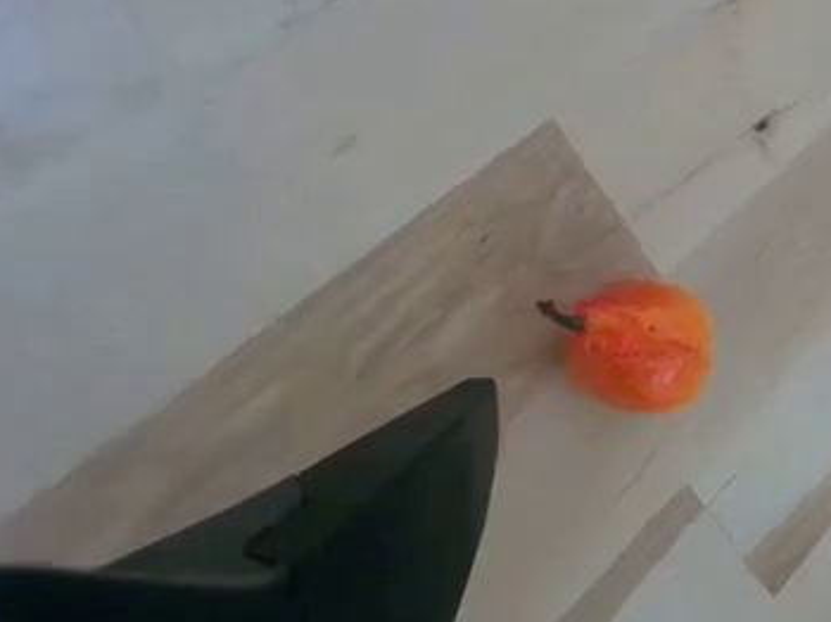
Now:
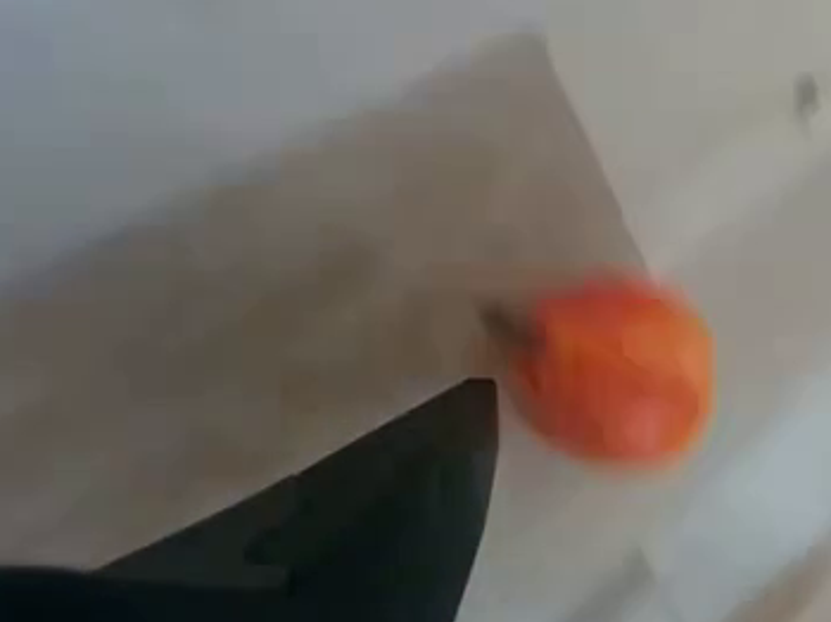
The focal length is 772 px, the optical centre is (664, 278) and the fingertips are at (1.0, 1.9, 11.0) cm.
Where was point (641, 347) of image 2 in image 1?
[654, 325]
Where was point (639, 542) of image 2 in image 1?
[683, 475]
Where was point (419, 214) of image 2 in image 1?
[489, 257]
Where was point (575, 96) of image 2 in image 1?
[586, 158]
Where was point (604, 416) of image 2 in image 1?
[635, 379]
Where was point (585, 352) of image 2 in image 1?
[613, 333]
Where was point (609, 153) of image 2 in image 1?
[616, 194]
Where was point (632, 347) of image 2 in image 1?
[647, 326]
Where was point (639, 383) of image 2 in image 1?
[658, 352]
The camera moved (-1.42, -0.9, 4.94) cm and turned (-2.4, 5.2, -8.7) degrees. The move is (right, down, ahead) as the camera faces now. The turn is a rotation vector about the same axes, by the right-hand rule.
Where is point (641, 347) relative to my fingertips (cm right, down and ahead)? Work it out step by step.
Match in image 1: (654, 325)
Lens distortion: small
Corrected for the turn = (654, 325) rotated by (2.4, -5.2, 8.7) degrees = (579, 285)
Parallax in x = 579 − 641 = -62 px
Pixels from centre = 579 − 664 = -85 px
Depth = (focal length × move right − pixels from centre × move ahead) / parallax = (772 × (-1.42) − (-85) × 4.94) / (-62) = (-1096.24 − (-419.9)) / (-62) = -676.34 / (-62) = 10.9 cm
Right of the camera = (x − centre x) × depth / focal length = (641 − 664) × 10.9 / 772 = -0.3 cm
Down from the camera = (y − centre y) × depth / focal length = (347 − 278) × 10.9 / 772 = 1.0 cm
Offset = (right, down, depth) − fingertips = (-0.3, 1.0, 10.9) − (1.0, 1.9, 11.0) = (-1.3, -0.9, -0.1) cm
Is that point where the fingertips would close? yes
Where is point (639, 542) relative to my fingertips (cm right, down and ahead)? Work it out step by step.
Match in image 1: (683, 475)
Lens distortion: small
Corrected for the turn = (683, 475) rotated by (2.4, -5.2, 8.7) degrees = (586, 437)
Parallax in y = 437 − 542 = -105 px
Pixels from centre = 437 − 278 = 159 px
Depth = (focal length × move down − pixels from centre × move ahead) / parallax = (772 × (-0.9) − 159 × 4.94) / (-105) = (-694.8 − 785.46) / (-105) = -1480.26 / (-105) = 14.1 cm
Right of the camera = (x − centre x) × depth / focal length = (639 − 664) × 14.1 / 772 = -0.5 cm
Down from the camera = (y − centre y) × depth / focal length = (542 − 278) × 14.1 / 772 = 4.8 cm
Offset = (right, down, depth) − fingertips = (-0.5, 4.8, 14.1) − (1.0, 1.9, 11.0) = (-1.5, 2.9, 3.1) cm
Is that point where the fingertips would close? no
